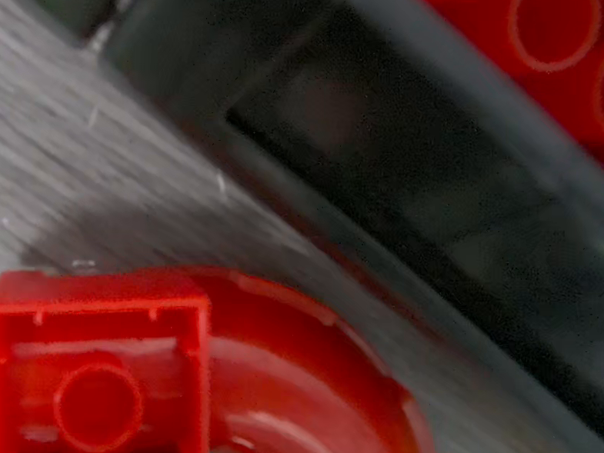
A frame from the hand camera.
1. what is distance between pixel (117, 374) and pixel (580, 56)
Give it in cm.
7.6 cm
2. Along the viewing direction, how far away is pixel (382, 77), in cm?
5.6 cm
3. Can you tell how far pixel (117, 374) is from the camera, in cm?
7.5 cm
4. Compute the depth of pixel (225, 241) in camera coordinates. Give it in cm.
9.8 cm
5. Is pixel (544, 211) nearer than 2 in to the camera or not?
nope
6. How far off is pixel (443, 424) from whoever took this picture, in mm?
123 mm
